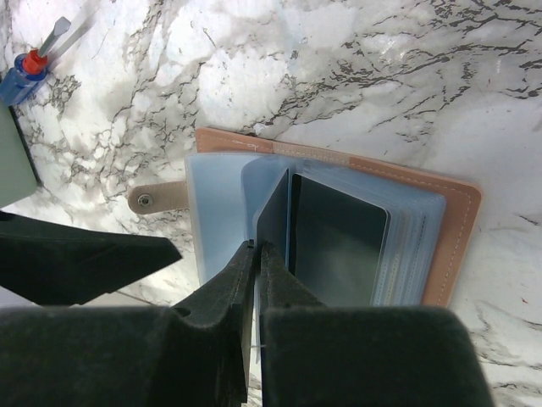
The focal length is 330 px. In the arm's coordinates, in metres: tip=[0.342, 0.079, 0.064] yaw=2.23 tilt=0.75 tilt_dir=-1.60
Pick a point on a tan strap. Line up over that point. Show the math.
Tan strap: pixel (155, 198)
Where the gripper would land: (287, 230)
Offset right in the picture ≈ -0.112 m
Offset up in the picture ≈ -0.009 m, ignoring height (the point only appears above the landing spot because of the viewpoint)
Picture right, in the arm's axes = (cos(yaw), sin(yaw)) = (cos(2.23), sin(2.23)) = (-0.612, 0.790)
Picture up, in the arm's axes = (-sin(yaw), cos(yaw)) = (-0.790, -0.612)
Move = offset right · picture right + offset up · picture up = -0.112 · (-0.612, 0.790) + (-0.009) · (-0.790, -0.612) = (0.076, -0.083) m
Goal = tip + move = (0.342, 0.079) + (0.076, -0.083) = (0.418, -0.004) m
Length of the move = √(0.076² + (-0.083)²) = 0.113 m
Lined up to begin with (within 0.02 m)? 0.113 ≥ 0.02, so no
